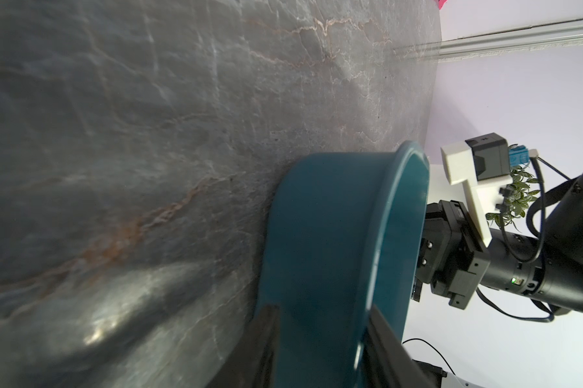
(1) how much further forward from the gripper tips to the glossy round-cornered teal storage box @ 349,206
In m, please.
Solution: about 0.021 m
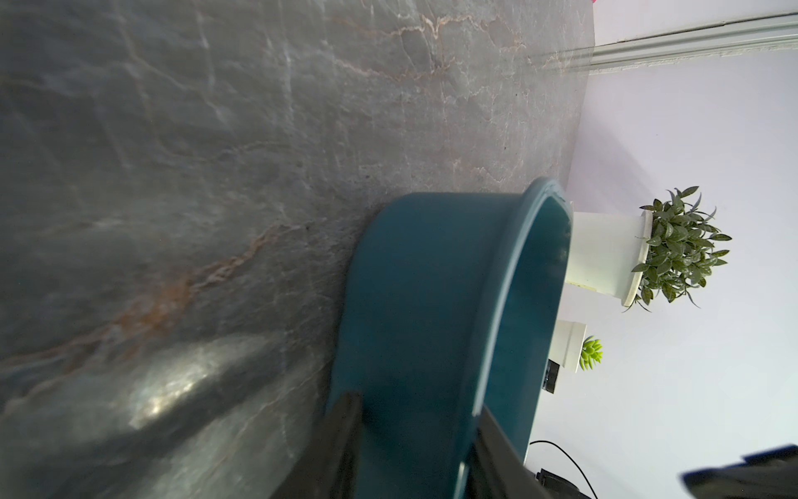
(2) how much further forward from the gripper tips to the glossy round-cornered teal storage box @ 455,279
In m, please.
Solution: about 0.008 m
